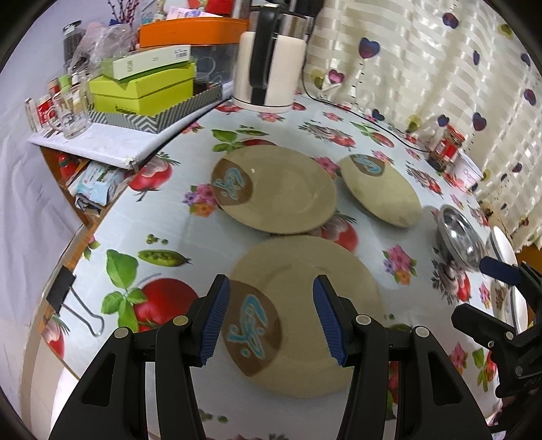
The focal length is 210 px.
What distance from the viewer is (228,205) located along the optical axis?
0.665 feet

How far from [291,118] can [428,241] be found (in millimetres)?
343

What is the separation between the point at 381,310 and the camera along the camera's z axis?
0.166 meters

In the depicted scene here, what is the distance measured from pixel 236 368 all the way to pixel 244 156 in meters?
0.237

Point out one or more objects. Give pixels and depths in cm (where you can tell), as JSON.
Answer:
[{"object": "black handle", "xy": [268, 68]}, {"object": "shiny steel bowl", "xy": [457, 237]}, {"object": "round table", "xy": [190, 234], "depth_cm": 19.9}]

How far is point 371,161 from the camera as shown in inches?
12.19

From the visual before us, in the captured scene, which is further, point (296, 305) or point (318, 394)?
point (296, 305)

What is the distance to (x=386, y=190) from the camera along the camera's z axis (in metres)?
0.286

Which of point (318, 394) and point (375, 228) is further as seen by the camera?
point (375, 228)

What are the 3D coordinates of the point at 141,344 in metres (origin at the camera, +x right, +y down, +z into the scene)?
(-0.052, 0.048, 0.064)

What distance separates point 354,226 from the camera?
238 millimetres

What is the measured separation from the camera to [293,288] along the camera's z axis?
0.178 metres

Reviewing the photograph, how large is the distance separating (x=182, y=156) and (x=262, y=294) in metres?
0.220

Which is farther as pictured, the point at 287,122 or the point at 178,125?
the point at 287,122

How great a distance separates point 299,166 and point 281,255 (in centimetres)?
13.5

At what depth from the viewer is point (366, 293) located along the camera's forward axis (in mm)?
177

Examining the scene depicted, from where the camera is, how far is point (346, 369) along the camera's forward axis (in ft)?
0.438

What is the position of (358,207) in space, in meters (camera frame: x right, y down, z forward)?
(0.119, -0.026, 0.259)
